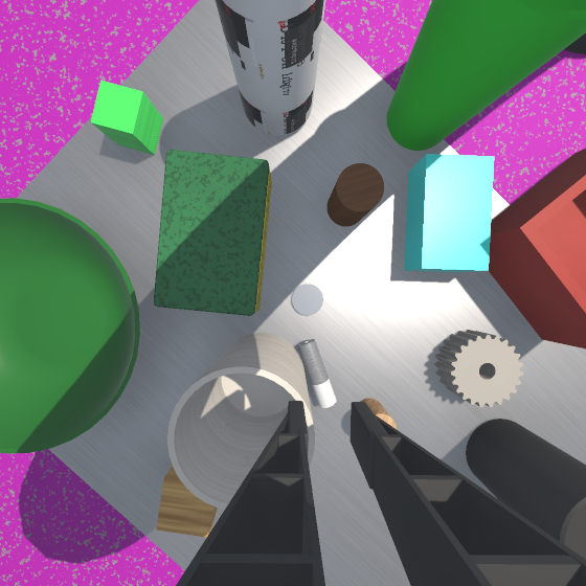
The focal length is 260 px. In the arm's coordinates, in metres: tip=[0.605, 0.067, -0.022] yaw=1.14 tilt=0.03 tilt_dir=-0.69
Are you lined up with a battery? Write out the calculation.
Battery: pixel (317, 374)
Where the gripper would land: (312, 368)
Error right in the picture ~ 0.004 m
Error up in the picture ~ -0.004 m
Picture right, in the arm's axes = (cos(yaw), sin(yaw)) = (cos(1.14), sin(1.14)) = (0.418, 0.909)
Picture up, in the arm's axes = (-sin(yaw), cos(yaw)) = (-0.909, 0.418)
Move = error right * picture right + error up * picture up = 0.004 * (0.418, 0.909) + (-0.004) * (-0.909, 0.418) = (0.005, 0.002) m
Target = tip + move = (0.605, 0.067) + (0.005, 0.002) = (0.610, 0.069) m
Length of the move = sqrt(0.005**2 + 0.002**2) = 0.005 m
Lined up (within 0.02 m)? 0.005 < 0.02, so yes
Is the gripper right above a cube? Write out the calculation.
Cube: pixel (183, 510)
Where the gripper would land: (312, 368)
Error right in the picture ~ -0.084 m
Error up in the picture ~ -0.089 m
Picture right, in the arm's axes = (cos(yaw), sin(yaw)) = (cos(1.14), sin(1.14)) = (0.418, 0.909)
Picture up, in the arm's axes = (-sin(yaw), cos(yaw)) = (-0.909, 0.418)
Move = error right * picture right + error up * picture up = -0.084 * (0.418, 0.909) + (-0.089) * (-0.909, 0.418) = (0.046, -0.114) m
Target = tip + move = (0.605, 0.067) + (0.046, -0.114) = (0.651, -0.047) m
Length of the move = sqrt(0.046**2 + (-0.114)**2) = 0.123 m
Lined up (within 0.02 m)? 0.123 >= 0.02, so no
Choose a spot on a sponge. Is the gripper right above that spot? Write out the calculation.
Sponge: pixel (212, 232)
Where the gripper would land: (312, 368)
Error right in the picture ~ -0.069 m
Error up in the picture ~ 0.094 m
Picture right, in the arm's axes = (cos(yaw), sin(yaw)) = (cos(1.14), sin(1.14)) = (0.418, 0.909)
Picture up, in the arm's axes = (-sin(yaw), cos(yaw)) = (-0.909, 0.418)
Move = error right * picture right + error up * picture up = -0.069 * (0.418, 0.909) + 0.094 * (-0.909, 0.418) = (-0.114, -0.023) m
Target = tip + move = (0.605, 0.067) + (-0.114, -0.023) = (0.491, 0.044) m
Length of the move = sqrt((-0.114)**2 + (-0.023)**2) = 0.116 m
Lined up (within 0.02 m)? 0.116 >= 0.02, so no
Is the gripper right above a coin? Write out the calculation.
Coin: pixel (307, 299)
Where the gripper would land: (312, 368)
Error right in the picture ~ -0.004 m
Error up in the picture ~ 0.050 m
Picture right, in the arm's axes = (cos(yaw), sin(yaw)) = (cos(1.14), sin(1.14)) = (0.418, 0.909)
Picture up, in the arm's axes = (-sin(yaw), cos(yaw)) = (-0.909, 0.418)
Move = error right * picture right + error up * picture up = -0.004 * (0.418, 0.909) + 0.050 * (-0.909, 0.418) = (-0.047, 0.017) m
Target = tip + move = (0.605, 0.067) + (-0.047, 0.017) = (0.558, 0.084) m
Length of the move = sqrt((-0.047)**2 + 0.017**2) = 0.050 m
Lined up (within 0.02 m)? 0.050 >= 0.02, so no
